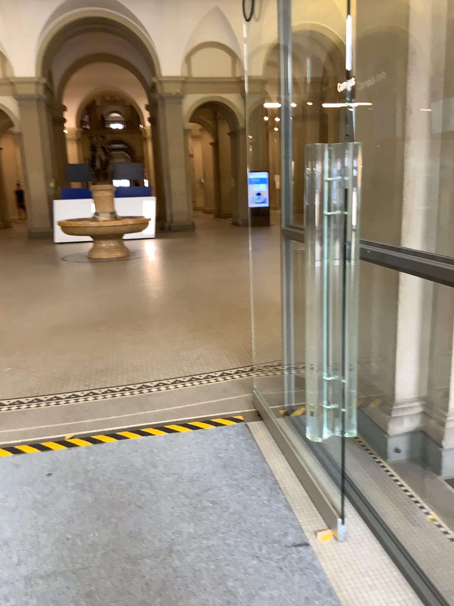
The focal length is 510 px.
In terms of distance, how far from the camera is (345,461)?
8.46 feet

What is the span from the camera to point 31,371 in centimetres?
403

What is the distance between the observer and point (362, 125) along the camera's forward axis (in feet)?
8.78

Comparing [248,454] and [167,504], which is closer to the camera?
[167,504]

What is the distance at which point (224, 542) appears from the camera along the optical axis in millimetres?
2031

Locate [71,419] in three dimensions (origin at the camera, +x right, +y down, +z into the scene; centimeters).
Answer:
(-99, 74, 319)

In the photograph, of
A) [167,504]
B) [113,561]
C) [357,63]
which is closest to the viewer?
[113,561]

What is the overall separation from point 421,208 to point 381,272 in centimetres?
42

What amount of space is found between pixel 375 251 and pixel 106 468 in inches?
69.2

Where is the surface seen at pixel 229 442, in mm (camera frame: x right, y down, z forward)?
(8, 788, 2818)

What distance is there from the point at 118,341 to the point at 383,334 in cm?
275

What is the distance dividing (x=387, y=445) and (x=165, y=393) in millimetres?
1580

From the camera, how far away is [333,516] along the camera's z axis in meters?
2.09

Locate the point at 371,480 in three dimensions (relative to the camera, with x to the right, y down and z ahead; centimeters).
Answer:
(69, 86, 242)

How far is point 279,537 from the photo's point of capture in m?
2.04

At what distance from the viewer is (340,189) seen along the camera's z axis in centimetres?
184

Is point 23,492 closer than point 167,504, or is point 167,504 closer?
point 167,504

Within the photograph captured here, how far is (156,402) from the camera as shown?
3.40 meters

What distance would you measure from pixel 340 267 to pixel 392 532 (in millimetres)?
1100

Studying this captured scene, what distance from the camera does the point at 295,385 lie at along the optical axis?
3.43 m

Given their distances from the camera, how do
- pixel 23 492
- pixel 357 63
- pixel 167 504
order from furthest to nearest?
pixel 357 63
pixel 23 492
pixel 167 504

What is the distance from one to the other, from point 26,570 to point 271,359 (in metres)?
2.45

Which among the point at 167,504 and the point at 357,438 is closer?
the point at 167,504
